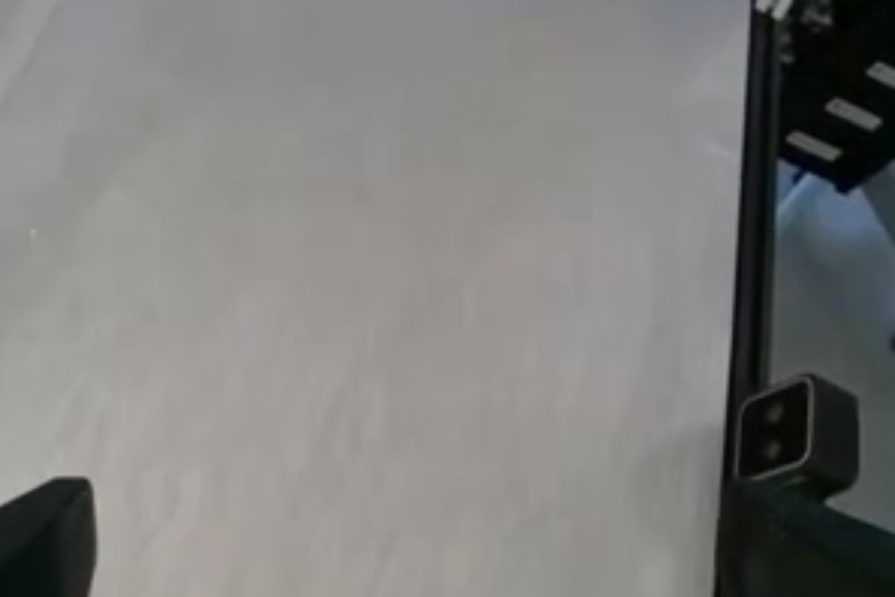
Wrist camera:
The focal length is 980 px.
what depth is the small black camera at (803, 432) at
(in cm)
41.0 cm
